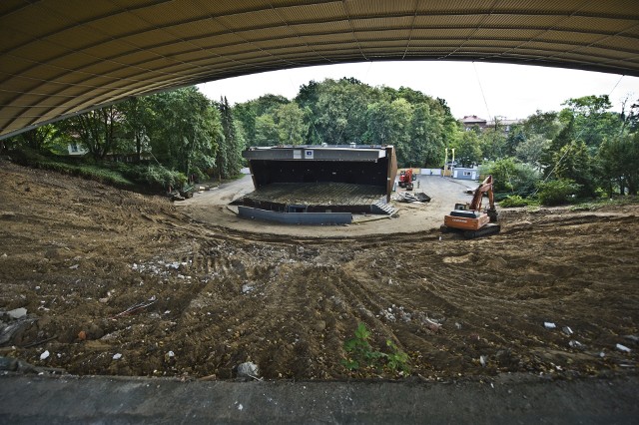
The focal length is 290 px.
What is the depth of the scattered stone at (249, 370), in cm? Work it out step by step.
Edge pixels: (236, 370), (258, 370)
True span: about 27.6 cm
Span in the image = 258 - 236 = 22 px
Depth = focal length * true span / span in the image = 290 * 27.6 / 22 = 363.8 cm
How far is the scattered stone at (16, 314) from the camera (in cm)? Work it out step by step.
Edge pixels: (7, 315), (27, 309)
True span: about 34.1 cm
Span in the image = sqrt((27 - 7)^2 + (315 - 309)^2) = 21 px
Depth = focal length * true span / span in the image = 290 * 34.1 / 21 = 470.9 cm
